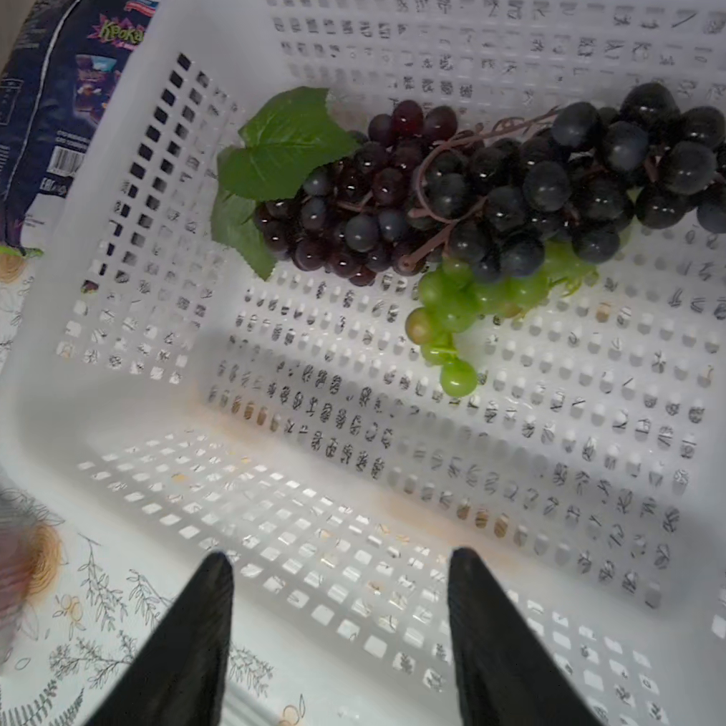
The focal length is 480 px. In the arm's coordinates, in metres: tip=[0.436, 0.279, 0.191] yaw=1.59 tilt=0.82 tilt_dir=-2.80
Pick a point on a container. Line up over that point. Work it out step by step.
Container: pixel (721, 465)
Going straight down, the gripper lands at: (439, 511)
Offset right in the image ≈ 0.124 m
Offset up in the image ≈ 0.022 m
Image right, in the arm's axes = (cos(yaw), sin(yaw)) = (cos(1.59), sin(1.59)) = (-0.019, 1.000)
Image up, in the arm's axes = (-sin(yaw), cos(yaw)) = (-1.000, -0.019)
Move = offset right · image right + offset up · image up = 0.124 · (-0.019, 1.000) + 0.022 · (-1.000, -0.019) = (-0.024, 0.124) m
New position = tip + move = (0.436, 0.279) + (-0.024, 0.124) = (0.412, 0.403) m
Length of the move = √((-0.024)² + 0.124²) = 0.126 m
Lined up to begin with (within 0.02 m)? 0.126 ≥ 0.02, so no
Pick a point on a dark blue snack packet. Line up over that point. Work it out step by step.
Dark blue snack packet: pixel (86, 26)
Going straight down, the gripper lands at: (439, 511)
Offset right in the image ≈ -0.226 m
Offset up in the image ≈ 0.298 m
Image right, in the arm's axes = (cos(yaw), sin(yaw)) = (cos(1.59), sin(1.59)) = (-0.019, 1.000)
Image up, in the arm's axes = (-sin(yaw), cos(yaw)) = (-1.000, -0.019)
Move = offset right · image right + offset up · image up = -0.226 · (-0.019, 1.000) + 0.298 · (-1.000, -0.019) = (-0.294, -0.232) m
New position = tip + move = (0.436, 0.279) + (-0.294, -0.232) = (0.142, 0.047) m
Length of the move = √((-0.294)² + (-0.232)²) = 0.375 m
Lined up to begin with (within 0.02 m)? 0.375 ≥ 0.02, so no
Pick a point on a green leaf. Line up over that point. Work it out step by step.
Green leaf: pixel (291, 137)
Going straight down, the gripper lands at: (439, 511)
Offset right in the image ≈ -0.062 m
Offset up in the image ≈ 0.178 m
Image right, in the arm's axes = (cos(yaw), sin(yaw)) = (cos(1.59), sin(1.59)) = (-0.019, 1.000)
Image up, in the arm's axes = (-sin(yaw), cos(yaw)) = (-1.000, -0.019)
Move = offset right · image right + offset up · image up = -0.062 · (-0.019, 1.000) + 0.178 · (-1.000, -0.019) = (-0.177, -0.065) m
New position = tip + move = (0.436, 0.279) + (-0.177, -0.065) = (0.259, 0.214) m
Length of the move = √((-0.177)² + (-0.065)²) = 0.189 m
Lined up to begin with (within 0.02 m)? 0.189 ≥ 0.02, so no
